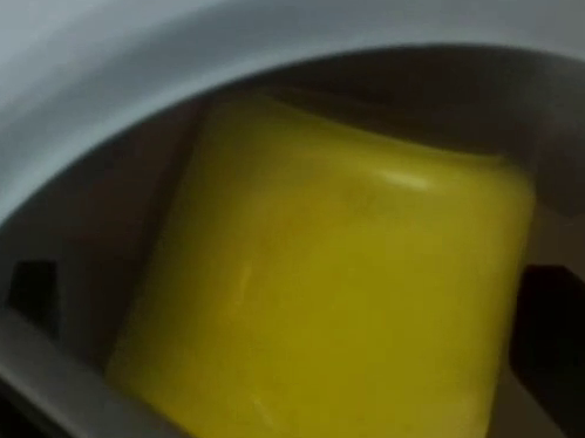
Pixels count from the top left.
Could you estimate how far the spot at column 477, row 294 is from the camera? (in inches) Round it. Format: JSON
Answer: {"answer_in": 5}
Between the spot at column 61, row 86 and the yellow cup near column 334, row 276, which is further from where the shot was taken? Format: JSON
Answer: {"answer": "yellow cup near column 334, row 276"}
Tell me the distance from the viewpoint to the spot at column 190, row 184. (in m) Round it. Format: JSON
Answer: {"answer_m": 0.14}
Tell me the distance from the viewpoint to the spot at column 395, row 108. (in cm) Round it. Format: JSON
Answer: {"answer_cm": 14}
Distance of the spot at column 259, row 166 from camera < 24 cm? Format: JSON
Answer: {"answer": true}
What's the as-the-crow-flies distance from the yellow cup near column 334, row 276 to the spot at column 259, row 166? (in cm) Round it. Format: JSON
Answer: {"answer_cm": 2}
